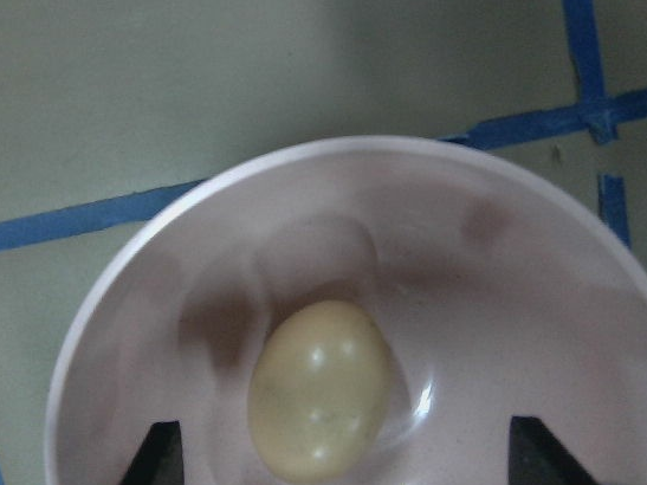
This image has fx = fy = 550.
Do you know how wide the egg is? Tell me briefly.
Something like 1.7 inches.

